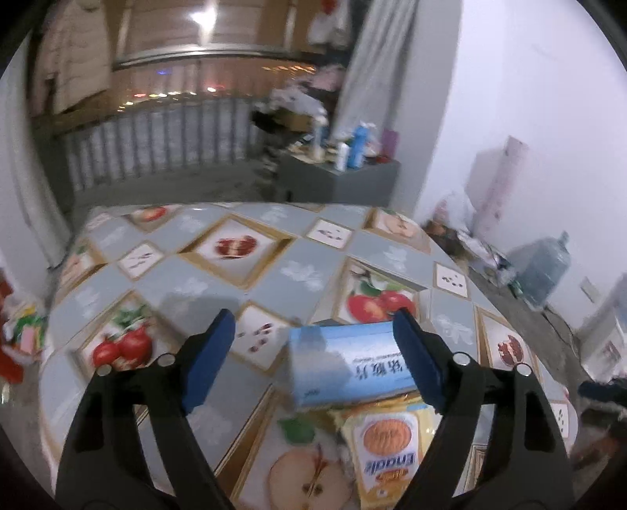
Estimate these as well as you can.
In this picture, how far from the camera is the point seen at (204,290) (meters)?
Depth: 0.257 metres.
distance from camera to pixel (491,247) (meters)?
That's 1.247 metres.
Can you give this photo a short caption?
A black gripper reaches over a fruit-patterned table towards a blue-and-white box and a yellow-and-white packet.
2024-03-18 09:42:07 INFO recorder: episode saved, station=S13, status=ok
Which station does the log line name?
S13
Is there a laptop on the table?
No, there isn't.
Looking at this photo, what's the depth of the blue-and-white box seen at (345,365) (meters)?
0.179 metres, roughly.
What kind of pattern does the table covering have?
It has a pattern of diamond shapes with pictures of fruit in them.
